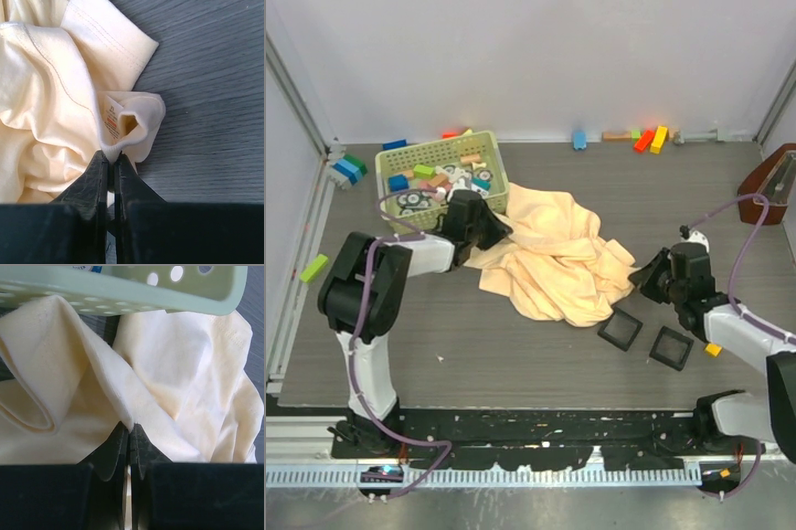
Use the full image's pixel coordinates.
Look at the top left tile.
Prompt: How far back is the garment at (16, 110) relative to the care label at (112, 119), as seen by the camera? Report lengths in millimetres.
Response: 26

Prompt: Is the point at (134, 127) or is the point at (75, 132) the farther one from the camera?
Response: point at (75, 132)

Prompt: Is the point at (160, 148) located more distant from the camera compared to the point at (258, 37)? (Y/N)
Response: Y

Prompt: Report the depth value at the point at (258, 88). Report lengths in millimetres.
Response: 149

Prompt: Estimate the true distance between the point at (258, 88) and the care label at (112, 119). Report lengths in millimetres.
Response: 84

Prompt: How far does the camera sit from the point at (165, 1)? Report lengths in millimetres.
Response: 170

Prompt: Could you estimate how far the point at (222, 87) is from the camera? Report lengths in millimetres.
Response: 159

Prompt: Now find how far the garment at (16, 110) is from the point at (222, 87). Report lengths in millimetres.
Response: 140

